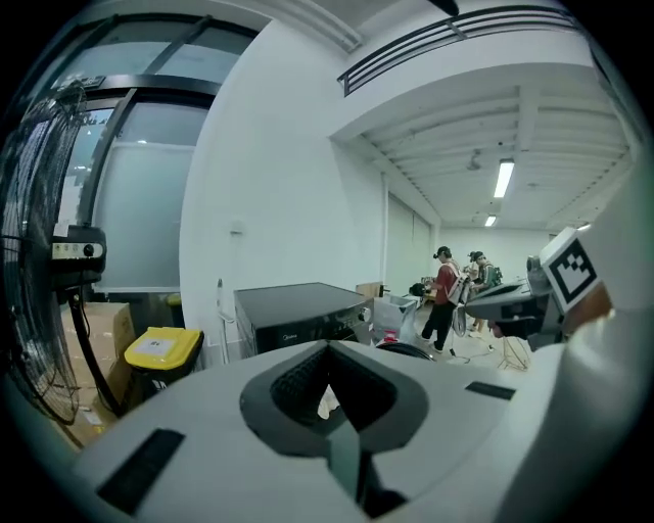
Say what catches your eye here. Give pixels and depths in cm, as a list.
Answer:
- machine (297, 312): 55.1 cm

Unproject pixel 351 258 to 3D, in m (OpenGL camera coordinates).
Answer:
(0.293, 0.065, -1.797)

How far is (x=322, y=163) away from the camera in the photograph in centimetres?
142.2

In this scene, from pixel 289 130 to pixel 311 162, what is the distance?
0.377 m

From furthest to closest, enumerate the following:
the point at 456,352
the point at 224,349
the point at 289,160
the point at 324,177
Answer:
1. the point at 456,352
2. the point at 324,177
3. the point at 289,160
4. the point at 224,349

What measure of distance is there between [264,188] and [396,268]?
2785 millimetres

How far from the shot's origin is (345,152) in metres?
1.638

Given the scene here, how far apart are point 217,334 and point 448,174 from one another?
390.3 cm

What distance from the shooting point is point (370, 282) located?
211.6cm

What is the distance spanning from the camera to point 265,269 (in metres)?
1.146

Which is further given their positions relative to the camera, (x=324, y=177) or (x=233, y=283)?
(x=324, y=177)

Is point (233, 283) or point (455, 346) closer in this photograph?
point (233, 283)

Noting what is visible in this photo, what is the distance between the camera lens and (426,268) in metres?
4.622

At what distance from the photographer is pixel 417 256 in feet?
12.579

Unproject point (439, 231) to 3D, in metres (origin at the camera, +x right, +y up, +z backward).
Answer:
(4.225, 1.233, -4.919)

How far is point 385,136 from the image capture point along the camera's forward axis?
163.7cm

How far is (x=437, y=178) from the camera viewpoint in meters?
2.384

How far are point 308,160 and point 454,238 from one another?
18.854 ft
